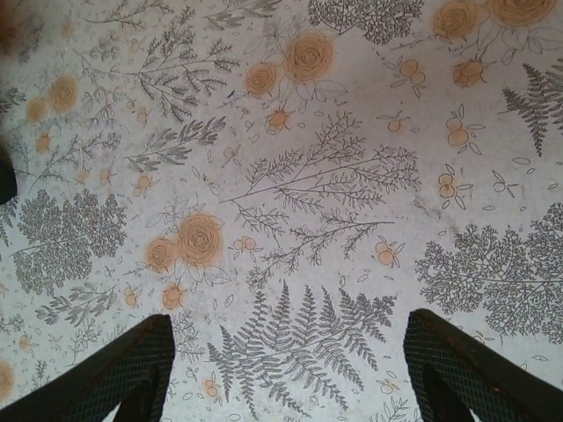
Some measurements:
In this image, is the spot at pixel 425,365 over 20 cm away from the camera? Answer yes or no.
no
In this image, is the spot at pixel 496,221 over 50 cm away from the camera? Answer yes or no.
no
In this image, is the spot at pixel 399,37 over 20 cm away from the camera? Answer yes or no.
yes
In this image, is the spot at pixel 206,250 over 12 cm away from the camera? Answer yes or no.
yes
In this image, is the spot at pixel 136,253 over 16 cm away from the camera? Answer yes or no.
yes
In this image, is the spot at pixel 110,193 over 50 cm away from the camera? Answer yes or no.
no
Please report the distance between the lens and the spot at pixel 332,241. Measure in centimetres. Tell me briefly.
Looks like 25.3 cm.
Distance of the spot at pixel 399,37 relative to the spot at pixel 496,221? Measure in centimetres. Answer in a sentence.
I get 14.5 cm.
